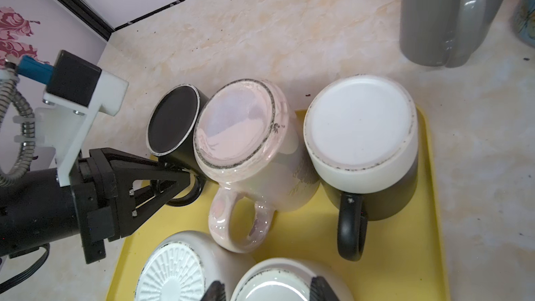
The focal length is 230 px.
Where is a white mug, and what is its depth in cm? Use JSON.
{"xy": [250, 148], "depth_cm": 15.7}
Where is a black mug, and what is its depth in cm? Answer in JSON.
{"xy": [175, 114], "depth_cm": 24.2}
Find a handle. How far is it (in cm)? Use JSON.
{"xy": [225, 200], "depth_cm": 17.4}
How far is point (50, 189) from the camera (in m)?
0.18
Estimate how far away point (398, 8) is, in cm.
28.5
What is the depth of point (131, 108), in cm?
48.2
